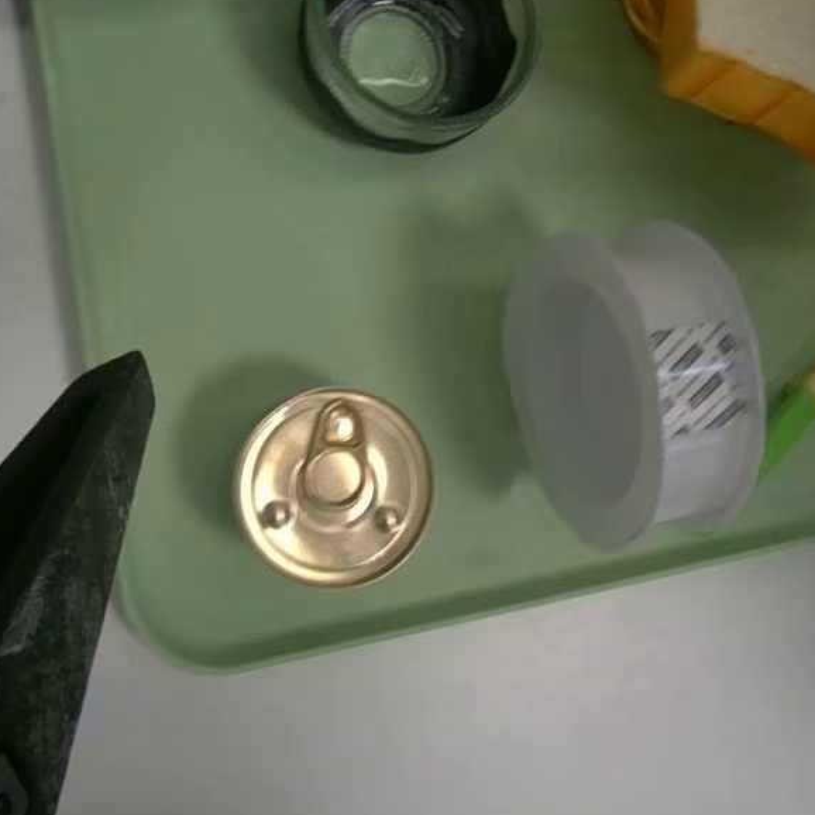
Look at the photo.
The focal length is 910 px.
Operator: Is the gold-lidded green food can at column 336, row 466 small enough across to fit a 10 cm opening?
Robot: Yes.
